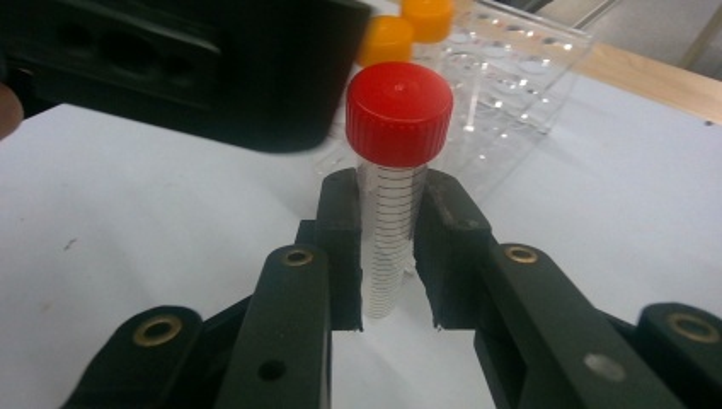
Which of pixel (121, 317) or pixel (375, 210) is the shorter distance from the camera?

pixel (375, 210)

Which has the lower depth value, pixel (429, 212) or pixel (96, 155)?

pixel (429, 212)

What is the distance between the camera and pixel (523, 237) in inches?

approximately 8.5 in

